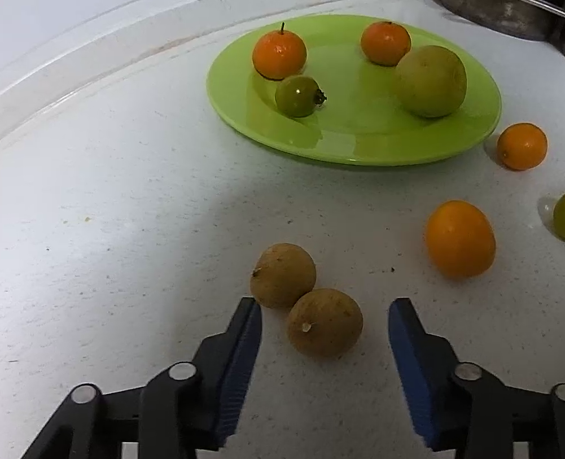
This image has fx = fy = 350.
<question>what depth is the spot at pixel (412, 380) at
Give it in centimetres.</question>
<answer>8.0 cm</answer>
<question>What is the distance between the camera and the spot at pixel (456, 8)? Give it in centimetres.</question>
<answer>35.6 cm</answer>
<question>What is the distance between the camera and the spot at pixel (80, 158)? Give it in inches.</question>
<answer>8.9 in</answer>
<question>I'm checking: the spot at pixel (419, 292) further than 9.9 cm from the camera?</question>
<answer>yes</answer>
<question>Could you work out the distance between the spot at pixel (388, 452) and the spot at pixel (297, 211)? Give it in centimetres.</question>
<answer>12.3 cm</answer>
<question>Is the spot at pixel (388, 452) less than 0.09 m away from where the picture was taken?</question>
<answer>no</answer>
